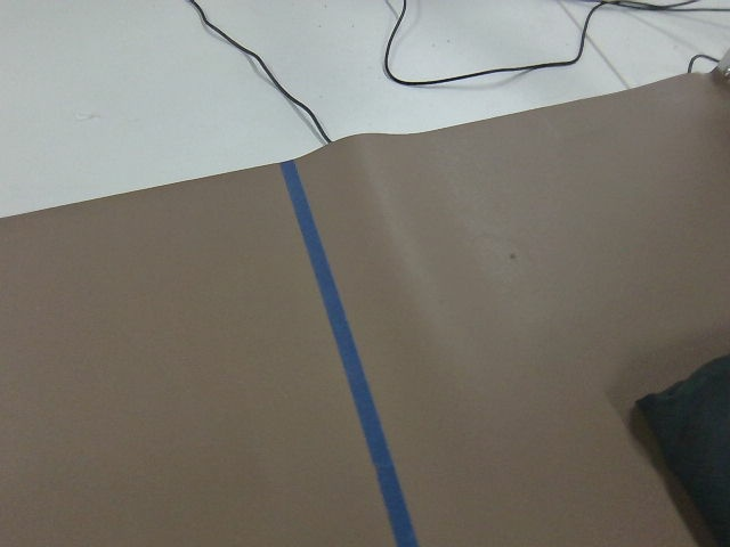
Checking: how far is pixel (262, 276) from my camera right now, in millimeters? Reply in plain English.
The camera is separated from pixel (262, 276) by 322 mm.
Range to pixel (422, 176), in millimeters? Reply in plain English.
The camera is separated from pixel (422, 176) by 368 mm.
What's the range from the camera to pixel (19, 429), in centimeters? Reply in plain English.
The range from the camera to pixel (19, 429) is 26.9 cm.
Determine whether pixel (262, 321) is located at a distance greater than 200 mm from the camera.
yes
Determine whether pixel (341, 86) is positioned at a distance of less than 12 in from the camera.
no
